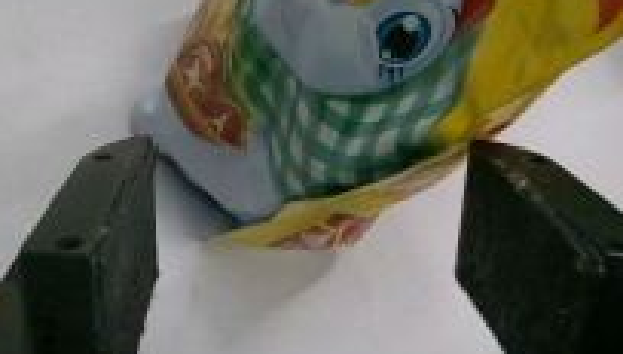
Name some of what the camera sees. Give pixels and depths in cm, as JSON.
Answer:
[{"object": "pouch", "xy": [392, 13], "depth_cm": 12.0}]

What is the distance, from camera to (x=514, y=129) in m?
0.263

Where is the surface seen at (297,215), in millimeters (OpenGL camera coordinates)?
(-3, -8, -138)

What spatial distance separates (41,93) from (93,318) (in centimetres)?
10.9

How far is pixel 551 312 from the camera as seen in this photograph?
85mm

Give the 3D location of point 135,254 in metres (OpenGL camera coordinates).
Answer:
(-0.025, -0.011, -0.093)

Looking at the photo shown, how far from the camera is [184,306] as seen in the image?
16.4 cm

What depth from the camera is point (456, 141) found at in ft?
0.332

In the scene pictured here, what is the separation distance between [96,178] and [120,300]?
1.8cm

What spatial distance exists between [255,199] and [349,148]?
1.34 inches

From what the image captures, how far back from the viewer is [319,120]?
12.9cm

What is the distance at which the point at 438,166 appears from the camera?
0.103 metres

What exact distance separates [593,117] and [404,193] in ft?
0.659

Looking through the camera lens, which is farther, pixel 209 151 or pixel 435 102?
pixel 209 151

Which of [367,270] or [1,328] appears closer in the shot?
[1,328]

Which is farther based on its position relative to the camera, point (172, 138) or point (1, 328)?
point (172, 138)

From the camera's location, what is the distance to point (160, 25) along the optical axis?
0.193 metres

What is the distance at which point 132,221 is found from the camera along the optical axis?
9.2 centimetres
